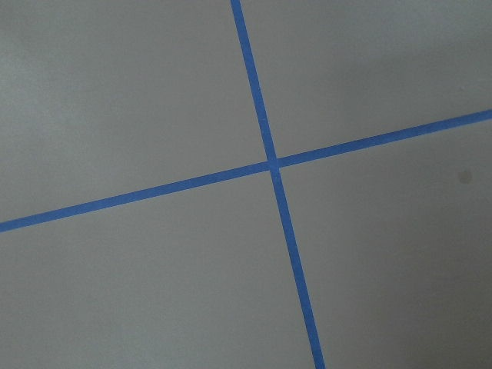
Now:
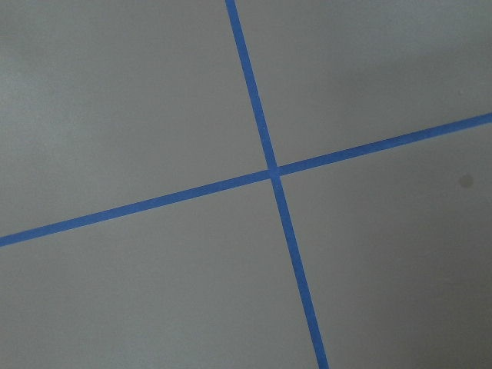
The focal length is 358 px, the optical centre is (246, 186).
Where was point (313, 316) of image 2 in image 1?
[309, 308]
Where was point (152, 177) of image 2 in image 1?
[151, 166]
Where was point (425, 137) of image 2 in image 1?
[425, 132]
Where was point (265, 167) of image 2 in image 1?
[264, 159]
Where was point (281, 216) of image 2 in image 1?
[280, 208]
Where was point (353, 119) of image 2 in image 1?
[353, 112]
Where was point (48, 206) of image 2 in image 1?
[45, 193]
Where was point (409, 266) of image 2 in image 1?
[406, 260]
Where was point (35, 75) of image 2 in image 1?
[35, 61]
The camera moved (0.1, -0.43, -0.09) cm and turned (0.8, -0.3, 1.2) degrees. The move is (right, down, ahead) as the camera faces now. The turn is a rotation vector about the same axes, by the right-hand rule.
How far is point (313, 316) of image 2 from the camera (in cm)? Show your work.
In image 1: (309, 308)
Lens distortion: small
Corrected for the turn = (309, 308) rotated by (-0.8, 0.3, -1.2) degrees = (314, 312)
Disparity in y = 312 − 316 = -4 px, too small to triangulate
Estimated depth ≈ 37.2 cm
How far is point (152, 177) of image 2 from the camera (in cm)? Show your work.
In image 1: (151, 166)
Lens distortion: small
Corrected for the turn = (151, 166) rotated by (-0.8, 0.3, -1.2) degrees = (153, 173)
Disparity in y = 173 − 177 = -4 px, too small to triangulate
Estimated depth ≈ 38.9 cm
